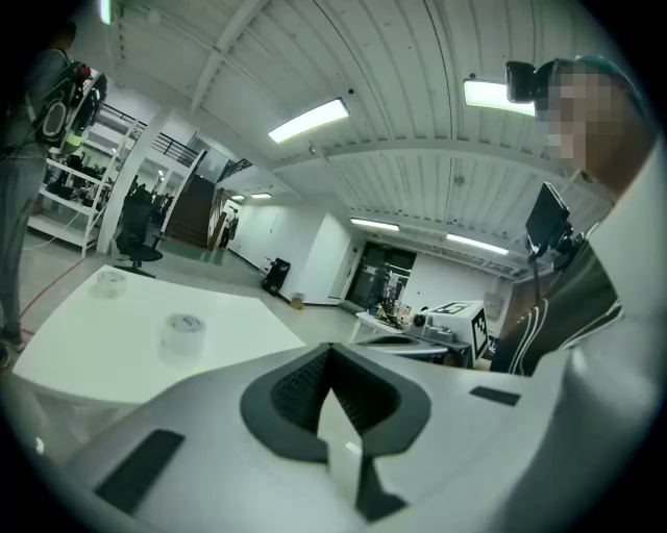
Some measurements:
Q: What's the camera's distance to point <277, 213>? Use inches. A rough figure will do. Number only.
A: 137
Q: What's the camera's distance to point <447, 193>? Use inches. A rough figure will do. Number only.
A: 63
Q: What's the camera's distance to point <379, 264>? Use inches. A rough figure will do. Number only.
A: 154
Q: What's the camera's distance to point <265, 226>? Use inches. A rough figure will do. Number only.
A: 142
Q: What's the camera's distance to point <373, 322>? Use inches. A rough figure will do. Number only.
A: 51
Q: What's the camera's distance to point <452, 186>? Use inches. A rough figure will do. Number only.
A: 57
